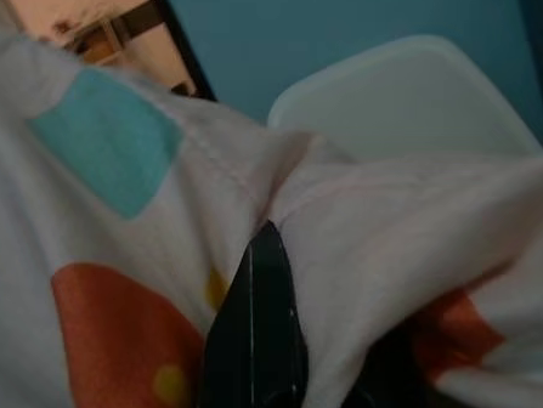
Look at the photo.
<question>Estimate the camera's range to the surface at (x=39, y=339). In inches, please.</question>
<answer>3.9</answer>
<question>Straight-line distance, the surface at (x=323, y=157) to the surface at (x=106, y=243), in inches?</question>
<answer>2.2</answer>
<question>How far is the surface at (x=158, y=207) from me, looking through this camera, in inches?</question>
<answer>4.5</answer>
